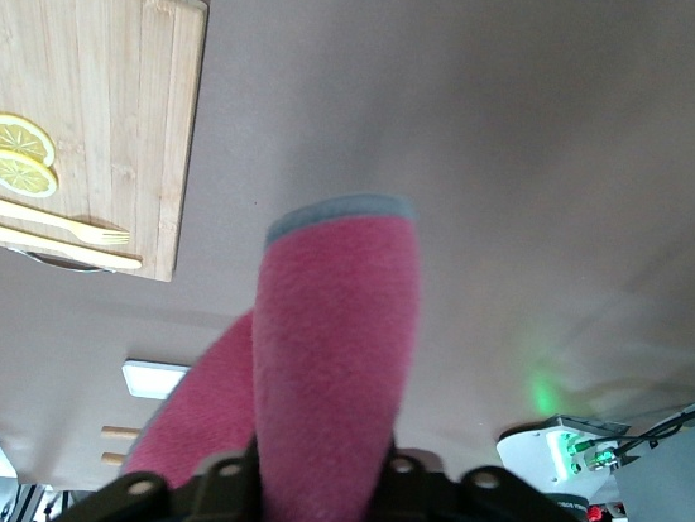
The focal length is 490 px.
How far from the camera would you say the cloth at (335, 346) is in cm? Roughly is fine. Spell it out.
Thirteen centimetres.
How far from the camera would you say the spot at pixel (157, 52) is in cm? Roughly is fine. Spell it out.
Thirty-seven centimetres.
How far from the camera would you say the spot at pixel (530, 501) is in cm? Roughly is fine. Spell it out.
Ten centimetres.
